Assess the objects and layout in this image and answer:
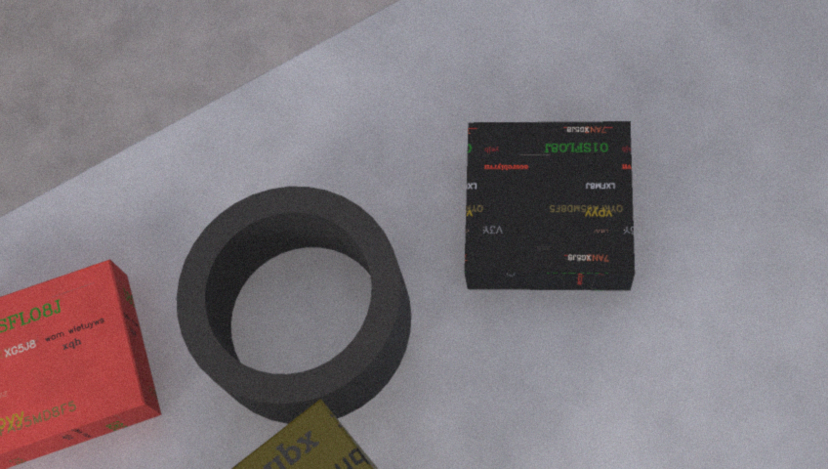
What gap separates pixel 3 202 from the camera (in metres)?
1.648

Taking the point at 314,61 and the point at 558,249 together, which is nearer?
the point at 558,249

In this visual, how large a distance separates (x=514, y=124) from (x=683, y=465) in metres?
0.178

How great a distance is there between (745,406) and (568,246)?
4.28 inches

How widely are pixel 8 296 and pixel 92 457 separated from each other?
8.7 centimetres

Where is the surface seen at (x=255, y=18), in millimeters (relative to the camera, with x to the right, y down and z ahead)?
(-240, -327, 1715)

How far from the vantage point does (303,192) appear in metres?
0.526

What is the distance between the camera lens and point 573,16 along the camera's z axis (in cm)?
59.9

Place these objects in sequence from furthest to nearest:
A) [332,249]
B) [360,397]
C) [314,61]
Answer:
[314,61]
[332,249]
[360,397]

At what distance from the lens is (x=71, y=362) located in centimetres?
53.0

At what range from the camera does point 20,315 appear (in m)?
0.541

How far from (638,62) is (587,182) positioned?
8.8 cm

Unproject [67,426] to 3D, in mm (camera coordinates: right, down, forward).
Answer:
(-159, 88, 520)

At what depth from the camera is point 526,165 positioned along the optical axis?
542 mm

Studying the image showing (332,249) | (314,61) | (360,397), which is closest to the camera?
(360,397)

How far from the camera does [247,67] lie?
5.533 feet

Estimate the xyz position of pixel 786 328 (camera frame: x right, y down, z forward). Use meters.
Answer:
(0.174, 0.044, 0.530)

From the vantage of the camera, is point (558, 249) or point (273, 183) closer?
point (558, 249)

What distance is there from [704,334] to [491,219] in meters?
0.114

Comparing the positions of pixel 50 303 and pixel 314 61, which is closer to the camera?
pixel 50 303

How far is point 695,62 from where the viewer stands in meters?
0.582

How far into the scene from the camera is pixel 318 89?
598mm
